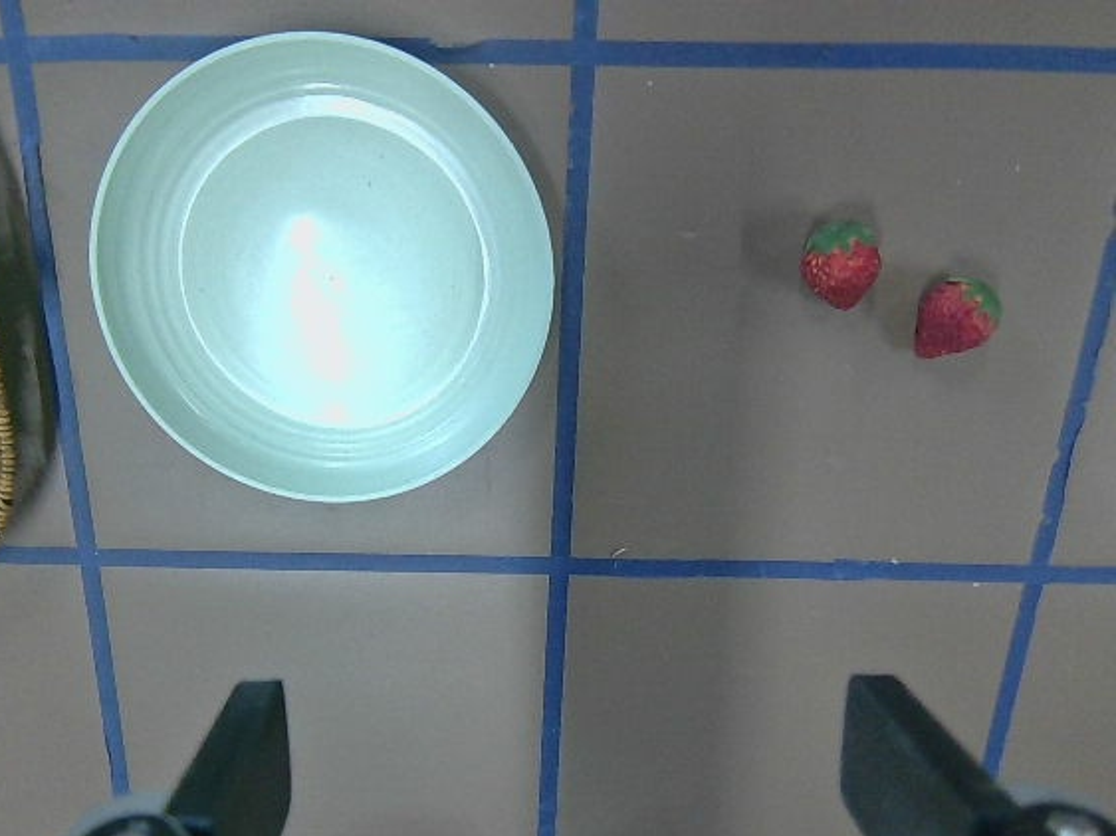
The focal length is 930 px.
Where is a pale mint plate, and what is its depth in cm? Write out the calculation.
Pixel: (320, 248)
Edges: (92, 267), (552, 267)
Size in the image = 552 − 92 = 460 px
Real size ≈ 19.6 cm
Distance from the camera = focal length × real size ÷ size in the image = 930 × 19.6 ÷ 460 = 39.6 cm
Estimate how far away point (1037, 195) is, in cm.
40.2
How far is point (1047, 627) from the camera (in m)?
0.476
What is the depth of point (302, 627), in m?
0.484
